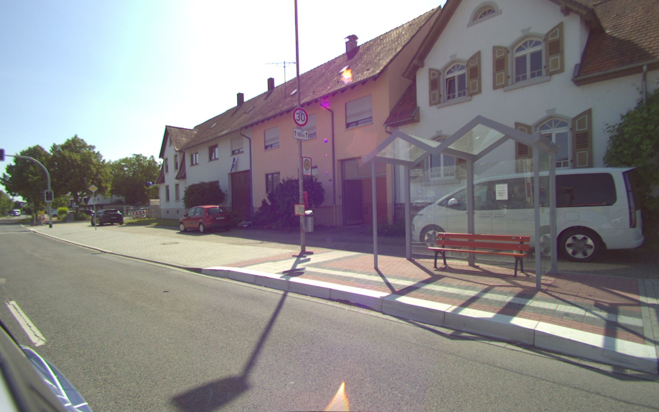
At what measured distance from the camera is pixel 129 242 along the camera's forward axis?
16.4 metres

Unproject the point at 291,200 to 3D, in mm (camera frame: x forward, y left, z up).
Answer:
(16190, 1559, 211)

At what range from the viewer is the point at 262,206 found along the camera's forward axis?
63.7 feet

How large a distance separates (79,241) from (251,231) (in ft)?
29.0

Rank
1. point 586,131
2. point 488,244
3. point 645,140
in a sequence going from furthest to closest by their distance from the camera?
point 586,131 → point 645,140 → point 488,244

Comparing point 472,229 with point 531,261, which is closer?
point 531,261

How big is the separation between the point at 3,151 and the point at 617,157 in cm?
3959

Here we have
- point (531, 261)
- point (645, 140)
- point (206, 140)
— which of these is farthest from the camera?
point (206, 140)

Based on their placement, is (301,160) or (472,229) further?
(301,160)

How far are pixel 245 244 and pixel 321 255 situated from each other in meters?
5.01

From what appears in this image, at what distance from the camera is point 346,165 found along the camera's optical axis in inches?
714

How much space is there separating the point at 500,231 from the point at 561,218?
4.13ft

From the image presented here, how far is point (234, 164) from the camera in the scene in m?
25.9

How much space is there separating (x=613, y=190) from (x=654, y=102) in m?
3.77

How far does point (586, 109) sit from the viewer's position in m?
9.86

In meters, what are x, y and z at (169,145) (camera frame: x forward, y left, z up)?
(37.41, 16.91, 6.28)

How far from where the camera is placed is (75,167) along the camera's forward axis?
1953 inches

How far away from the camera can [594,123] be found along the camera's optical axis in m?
9.74

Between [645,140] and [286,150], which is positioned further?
[286,150]

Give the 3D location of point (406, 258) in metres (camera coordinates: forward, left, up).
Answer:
(8.72, -2.09, -1.32)

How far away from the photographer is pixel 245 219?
916 inches

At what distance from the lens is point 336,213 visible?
17.8 meters

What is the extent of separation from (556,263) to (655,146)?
3.79m
